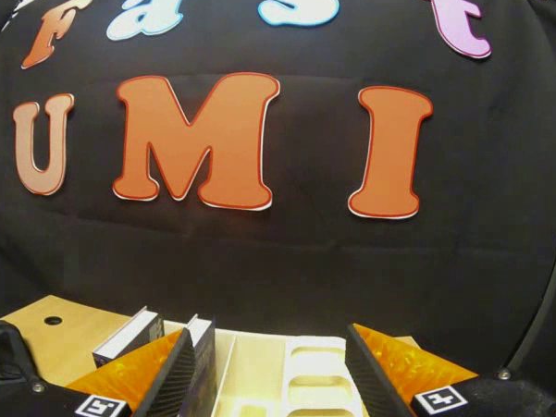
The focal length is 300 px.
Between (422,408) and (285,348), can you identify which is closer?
(422,408)

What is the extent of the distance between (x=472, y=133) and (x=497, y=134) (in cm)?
8.4

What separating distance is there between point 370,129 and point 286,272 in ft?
1.23

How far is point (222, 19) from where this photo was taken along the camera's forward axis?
52.5 cm

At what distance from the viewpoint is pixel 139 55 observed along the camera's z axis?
54.9 cm

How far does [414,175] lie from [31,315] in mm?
1072

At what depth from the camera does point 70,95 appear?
1.871 ft

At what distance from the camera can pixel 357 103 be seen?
53.4cm

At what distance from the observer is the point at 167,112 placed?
0.56 metres

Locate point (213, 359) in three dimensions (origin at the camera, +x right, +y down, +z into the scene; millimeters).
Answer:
(-96, 262, 396)

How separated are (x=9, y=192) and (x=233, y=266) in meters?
0.77

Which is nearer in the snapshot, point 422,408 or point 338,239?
point 422,408

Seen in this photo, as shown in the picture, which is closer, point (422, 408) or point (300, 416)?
point (422, 408)

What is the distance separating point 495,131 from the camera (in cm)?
53.7

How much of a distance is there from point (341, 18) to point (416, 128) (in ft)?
1.03

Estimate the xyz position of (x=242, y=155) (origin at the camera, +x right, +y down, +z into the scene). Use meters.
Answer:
(-0.067, -0.115, 0.564)

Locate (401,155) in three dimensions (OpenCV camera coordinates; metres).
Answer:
(0.244, -0.118, 0.547)

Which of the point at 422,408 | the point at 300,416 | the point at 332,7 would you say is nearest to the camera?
the point at 422,408

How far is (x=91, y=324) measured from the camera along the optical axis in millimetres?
632

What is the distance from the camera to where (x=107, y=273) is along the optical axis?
67.6 centimetres

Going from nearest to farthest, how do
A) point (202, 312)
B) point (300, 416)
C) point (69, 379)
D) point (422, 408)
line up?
point (422, 408) → point (300, 416) → point (69, 379) → point (202, 312)

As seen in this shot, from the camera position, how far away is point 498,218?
1.877 ft

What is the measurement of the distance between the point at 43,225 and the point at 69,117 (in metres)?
0.36
